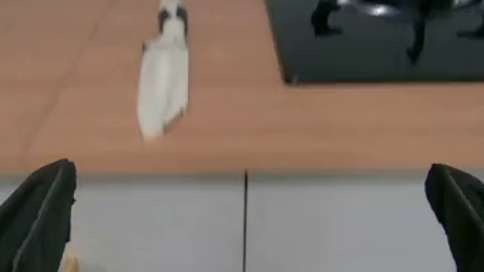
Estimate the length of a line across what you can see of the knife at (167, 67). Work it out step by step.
True size ≈ 4.2 cm
Endpoints: (140, 67), (188, 67)
Size in the image = 188 - 140 = 48 px
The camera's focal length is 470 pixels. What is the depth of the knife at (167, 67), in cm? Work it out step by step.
Distance from the camera = focal length * true size / size in the image = 470 * 4.2 / 48 = 41.1 cm
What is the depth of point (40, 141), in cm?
33.3
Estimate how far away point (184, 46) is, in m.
0.43
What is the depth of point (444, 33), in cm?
47.6
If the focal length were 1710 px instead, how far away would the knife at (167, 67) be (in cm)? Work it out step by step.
Distance from the camera = focal length * true size / size in the image = 1710 * 4.2 / 48 = 149.6 cm
